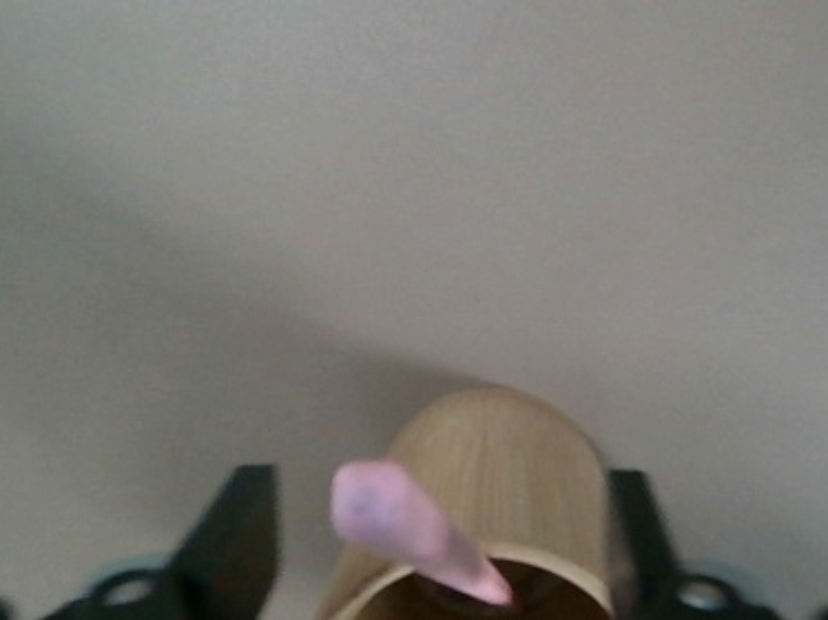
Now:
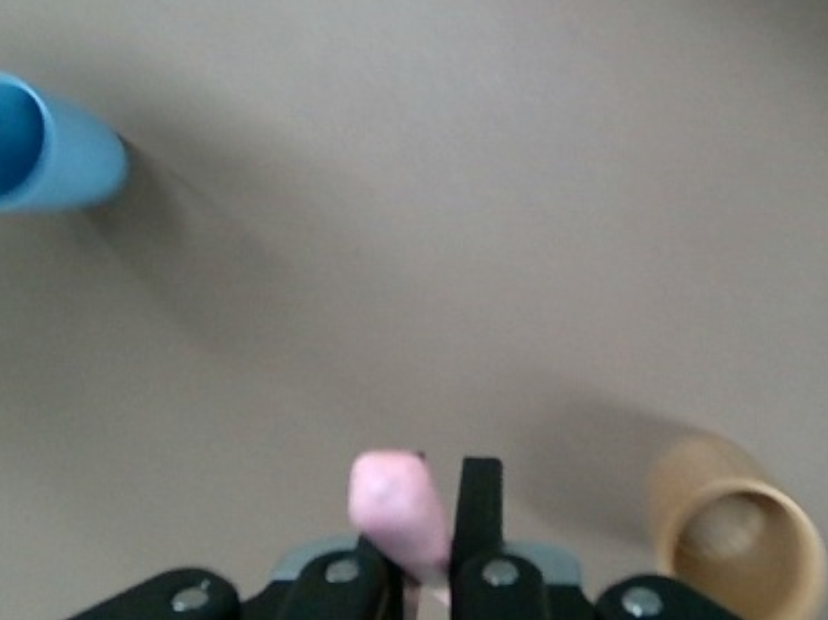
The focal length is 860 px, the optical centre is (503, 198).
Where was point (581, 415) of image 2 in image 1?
[247, 370]
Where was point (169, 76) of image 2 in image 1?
out of view
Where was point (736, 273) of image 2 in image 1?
[529, 90]
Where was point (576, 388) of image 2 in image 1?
[236, 321]
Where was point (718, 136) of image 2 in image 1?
out of view
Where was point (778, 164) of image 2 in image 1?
out of view
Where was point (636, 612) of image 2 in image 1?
on the gripper
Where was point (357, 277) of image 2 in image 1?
out of view
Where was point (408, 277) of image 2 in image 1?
out of view
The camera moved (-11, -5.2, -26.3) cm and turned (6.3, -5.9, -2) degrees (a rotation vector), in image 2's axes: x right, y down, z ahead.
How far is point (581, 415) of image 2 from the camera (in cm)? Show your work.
Same point in image 1: (247, 370)
Lens distortion: small
Without the rotation = (247, 370) rotated by (-6.3, 5.9, 2) degrees = (328, 458)
Parallax in x = 328 − 581 = -253 px
Pixels from centre = 328 − 503 = -175 px
Depth = (focal length × move right − pixels from centre × move ahead) ÷ parallax = (860 × (-11) − (-175) × (-26.3)) ÷ (-253) = (-9460 − 4602.5) ÷ (-253) = -14062.5 ÷ (-253) = 55.6 cm
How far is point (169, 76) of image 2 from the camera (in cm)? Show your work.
Same point in image 1: out of view, so can't triangulate
Depth ≈ 60.0 cm
